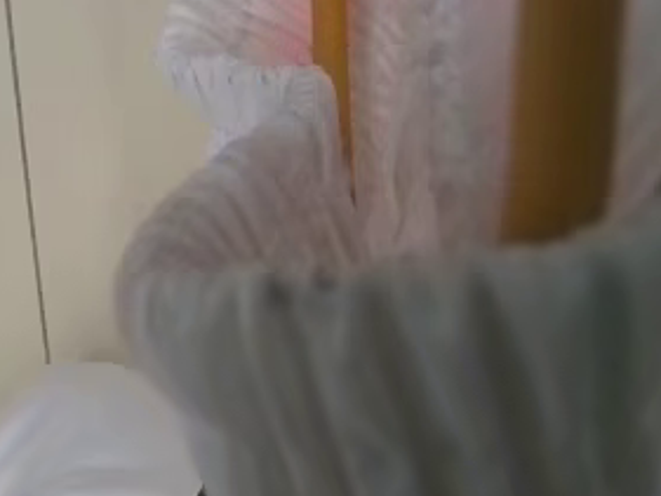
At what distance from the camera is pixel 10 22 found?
0.291 m

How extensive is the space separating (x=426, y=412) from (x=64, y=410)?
161 millimetres

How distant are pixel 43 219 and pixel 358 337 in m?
0.228

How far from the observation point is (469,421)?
65mm

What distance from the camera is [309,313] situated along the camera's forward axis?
0.067m

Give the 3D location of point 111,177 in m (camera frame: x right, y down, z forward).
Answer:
(-0.063, -0.020, 0.265)

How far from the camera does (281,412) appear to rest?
6.7cm

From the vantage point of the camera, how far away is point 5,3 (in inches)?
11.46

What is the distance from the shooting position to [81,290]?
0.876 ft

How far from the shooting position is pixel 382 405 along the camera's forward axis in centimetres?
6.5

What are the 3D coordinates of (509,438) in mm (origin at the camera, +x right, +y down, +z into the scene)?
(12, 13, 65)

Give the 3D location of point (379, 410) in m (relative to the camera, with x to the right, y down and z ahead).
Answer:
(0.003, 0.012, 0.065)

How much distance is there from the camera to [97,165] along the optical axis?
268mm

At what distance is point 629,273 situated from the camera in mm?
73
